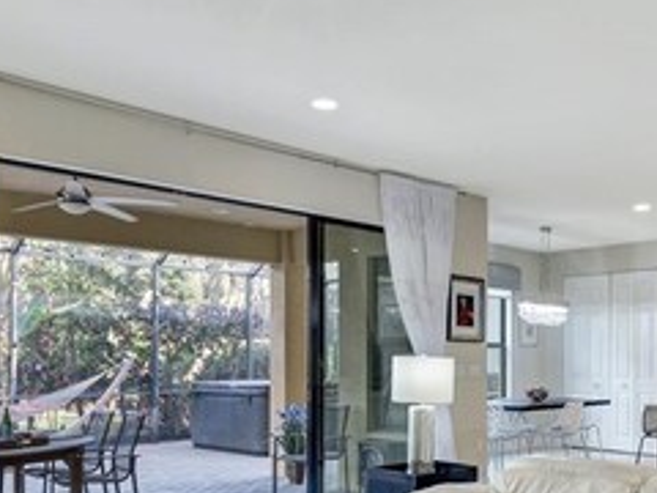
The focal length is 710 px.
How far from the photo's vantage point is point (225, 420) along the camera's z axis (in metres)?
9.59

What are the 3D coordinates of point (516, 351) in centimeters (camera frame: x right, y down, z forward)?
(266, 149, 950)

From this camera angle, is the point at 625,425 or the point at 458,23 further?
the point at 625,425

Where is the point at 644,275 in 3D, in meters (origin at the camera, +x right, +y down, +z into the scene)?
(4.17, 0.38, 8.75)

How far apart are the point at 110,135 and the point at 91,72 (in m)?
0.57

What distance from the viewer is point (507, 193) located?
6535 millimetres

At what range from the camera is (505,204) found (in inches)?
275

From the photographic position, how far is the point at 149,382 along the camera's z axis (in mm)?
10214

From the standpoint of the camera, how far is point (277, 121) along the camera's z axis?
4.77m

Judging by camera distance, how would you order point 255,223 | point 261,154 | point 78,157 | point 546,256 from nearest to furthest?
point 78,157 → point 261,154 → point 255,223 → point 546,256

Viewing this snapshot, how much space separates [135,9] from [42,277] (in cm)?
678

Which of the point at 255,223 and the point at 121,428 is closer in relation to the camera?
the point at 121,428

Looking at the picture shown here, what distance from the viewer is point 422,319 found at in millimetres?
5931

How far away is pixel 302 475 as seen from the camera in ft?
22.5

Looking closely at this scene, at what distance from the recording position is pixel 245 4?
3210mm

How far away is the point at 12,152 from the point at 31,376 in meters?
5.76

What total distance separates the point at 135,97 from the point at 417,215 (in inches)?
98.8

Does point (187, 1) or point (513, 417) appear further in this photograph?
point (513, 417)

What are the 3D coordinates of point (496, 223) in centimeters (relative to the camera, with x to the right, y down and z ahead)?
(194, -23, 789)

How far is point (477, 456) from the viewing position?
20.6ft

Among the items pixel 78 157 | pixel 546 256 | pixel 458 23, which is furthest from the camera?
pixel 546 256

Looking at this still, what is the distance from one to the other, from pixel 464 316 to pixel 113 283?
5.35 meters

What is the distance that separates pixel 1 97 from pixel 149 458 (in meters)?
5.89
